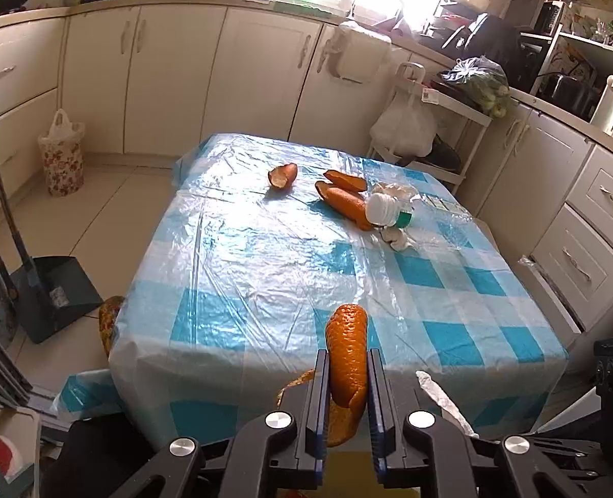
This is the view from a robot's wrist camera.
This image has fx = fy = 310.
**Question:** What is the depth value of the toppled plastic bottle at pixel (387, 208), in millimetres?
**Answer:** ~379mm

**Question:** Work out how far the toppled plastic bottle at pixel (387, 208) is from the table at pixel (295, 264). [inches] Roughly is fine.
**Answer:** ~6in

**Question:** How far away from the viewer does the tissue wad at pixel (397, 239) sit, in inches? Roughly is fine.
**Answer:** ~15in

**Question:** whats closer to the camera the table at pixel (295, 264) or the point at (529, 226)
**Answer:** The table at pixel (295, 264)

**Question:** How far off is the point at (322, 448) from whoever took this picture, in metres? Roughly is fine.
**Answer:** ~0.07m

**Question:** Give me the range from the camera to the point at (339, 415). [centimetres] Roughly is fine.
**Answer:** ~10cm

